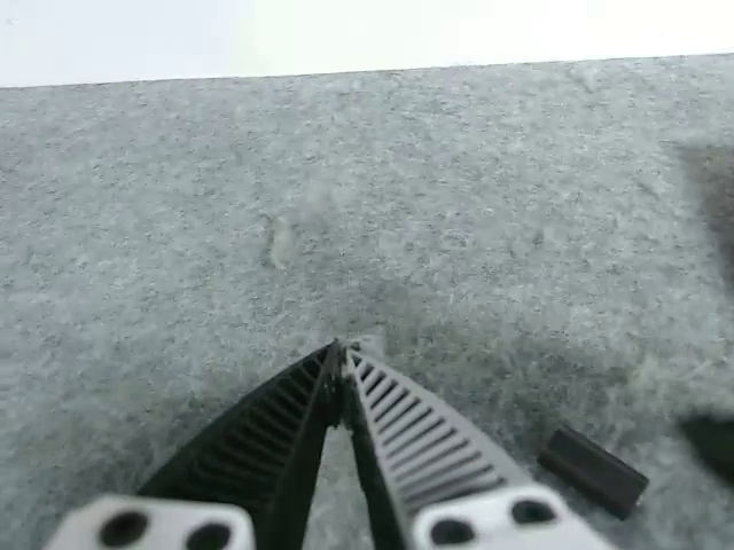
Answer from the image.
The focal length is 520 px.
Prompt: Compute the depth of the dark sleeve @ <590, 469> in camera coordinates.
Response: 18.0cm or so.

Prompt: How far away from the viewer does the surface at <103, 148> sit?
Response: I'd estimate 36.9cm.

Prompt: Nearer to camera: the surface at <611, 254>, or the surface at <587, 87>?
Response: the surface at <611, 254>

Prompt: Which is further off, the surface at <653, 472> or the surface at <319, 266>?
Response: The more distant is the surface at <319, 266>.

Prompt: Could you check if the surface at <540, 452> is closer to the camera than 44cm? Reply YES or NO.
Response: YES

